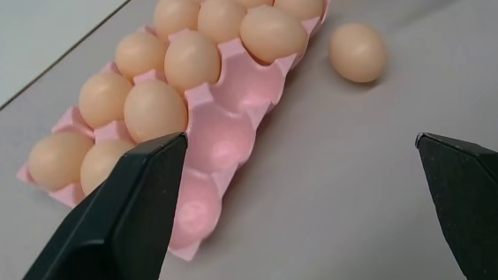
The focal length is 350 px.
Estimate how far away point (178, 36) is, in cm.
23.4
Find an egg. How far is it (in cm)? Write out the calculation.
Location: (56, 156)
Edge pixels: (46, 189), (67, 132)
Span in pixels = √((67 − 46)² + (189 − 132)²) = 61 px
True span ≈ 3.6 cm
Distance = focal length × true span ÷ span in pixels = 350 × 3.6 ÷ 61 = 20.7 cm
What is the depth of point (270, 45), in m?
0.23
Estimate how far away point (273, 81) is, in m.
0.23
